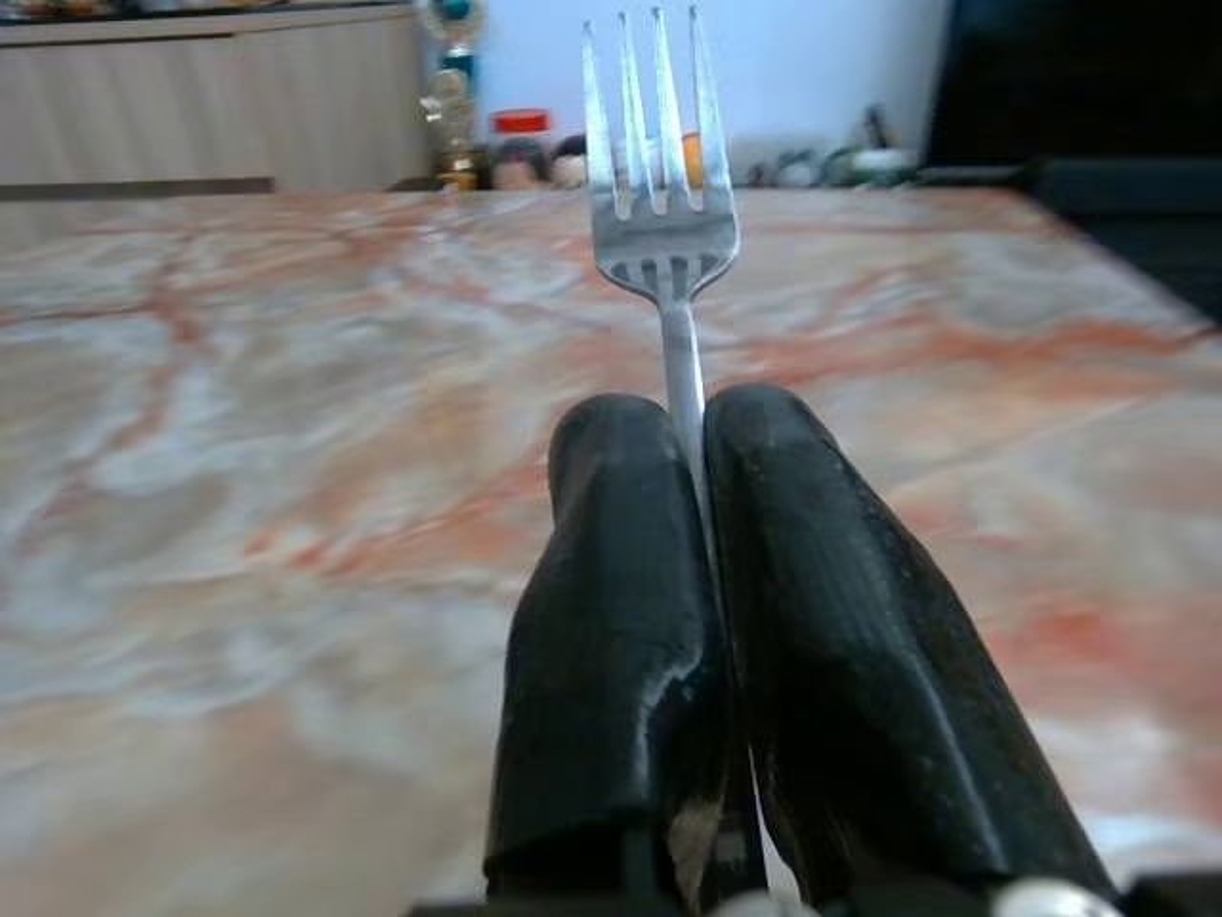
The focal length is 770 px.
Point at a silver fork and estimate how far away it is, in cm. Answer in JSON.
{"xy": [663, 247], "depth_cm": 12.5}
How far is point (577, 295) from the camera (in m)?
0.52
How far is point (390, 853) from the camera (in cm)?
18.7
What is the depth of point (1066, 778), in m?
0.20
